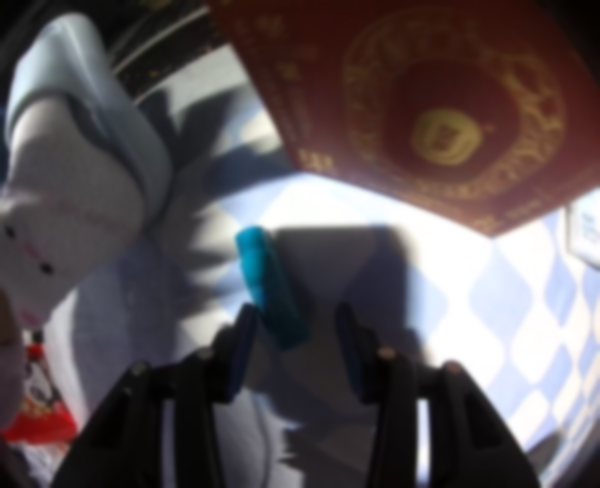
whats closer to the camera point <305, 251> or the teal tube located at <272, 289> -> teal tube located at <272, 289>
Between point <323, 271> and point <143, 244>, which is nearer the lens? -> point <323, 271>
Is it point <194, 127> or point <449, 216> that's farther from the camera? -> point <194, 127>
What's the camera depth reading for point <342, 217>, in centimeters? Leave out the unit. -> 13.4
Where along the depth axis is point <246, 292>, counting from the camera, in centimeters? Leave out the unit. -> 14.1
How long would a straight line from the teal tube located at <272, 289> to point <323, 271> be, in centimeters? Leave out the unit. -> 3.3
